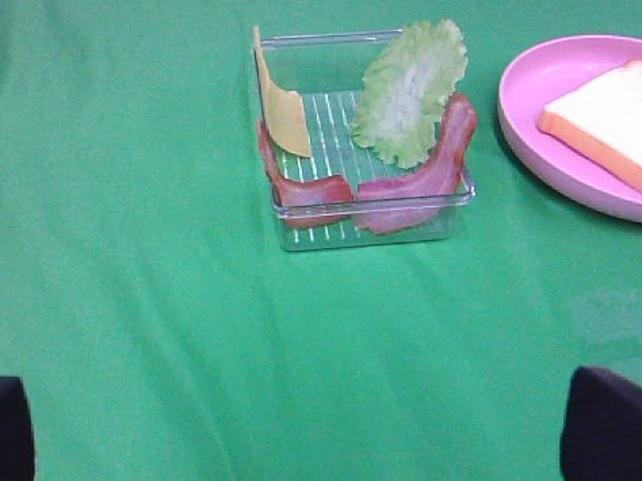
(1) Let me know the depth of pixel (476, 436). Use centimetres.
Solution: Around 38.4 centimetres.
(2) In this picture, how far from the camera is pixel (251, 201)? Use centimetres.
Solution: 49.3 centimetres or so.
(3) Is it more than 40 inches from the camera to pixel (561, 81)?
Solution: no
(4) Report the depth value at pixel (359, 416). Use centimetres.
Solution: It's roughly 38.7 centimetres from the lens.
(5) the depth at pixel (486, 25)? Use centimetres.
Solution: That's 65.5 centimetres.
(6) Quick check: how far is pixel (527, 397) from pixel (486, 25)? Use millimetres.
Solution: Estimated: 395 millimetres.
